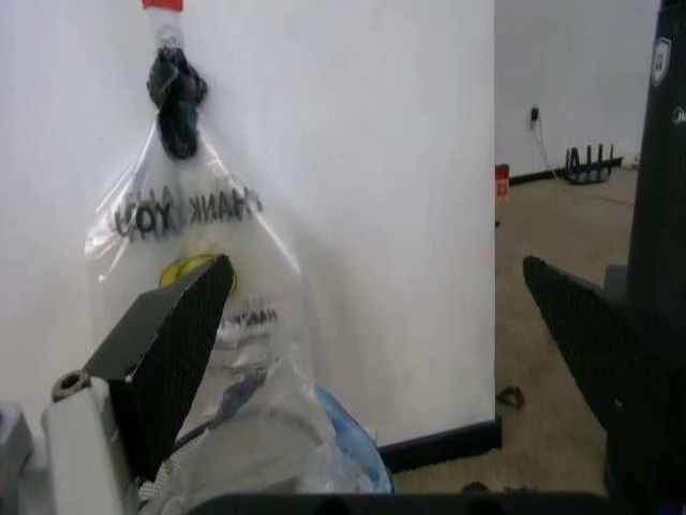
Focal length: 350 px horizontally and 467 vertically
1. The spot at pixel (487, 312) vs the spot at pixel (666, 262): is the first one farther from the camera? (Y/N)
Y
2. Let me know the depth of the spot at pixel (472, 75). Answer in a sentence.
It's about 57.1 cm away.
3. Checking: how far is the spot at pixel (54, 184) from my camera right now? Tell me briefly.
53.7 cm or so.
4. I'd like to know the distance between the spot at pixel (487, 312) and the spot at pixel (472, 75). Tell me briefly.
Looks like 32.2 cm.
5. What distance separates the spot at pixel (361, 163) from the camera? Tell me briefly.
Estimated at 58.0 cm.
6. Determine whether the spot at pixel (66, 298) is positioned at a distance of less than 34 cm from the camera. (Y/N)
N
